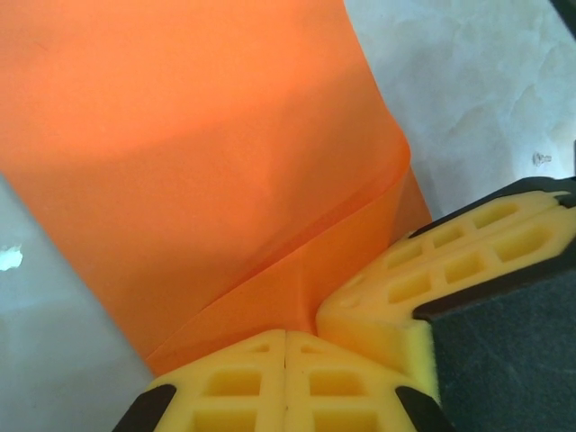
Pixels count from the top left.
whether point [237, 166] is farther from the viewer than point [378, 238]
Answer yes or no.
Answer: No
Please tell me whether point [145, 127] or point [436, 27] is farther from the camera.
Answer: point [436, 27]
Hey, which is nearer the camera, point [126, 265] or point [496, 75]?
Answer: point [126, 265]
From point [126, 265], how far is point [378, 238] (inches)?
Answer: 2.8
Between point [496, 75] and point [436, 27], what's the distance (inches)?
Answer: 1.4
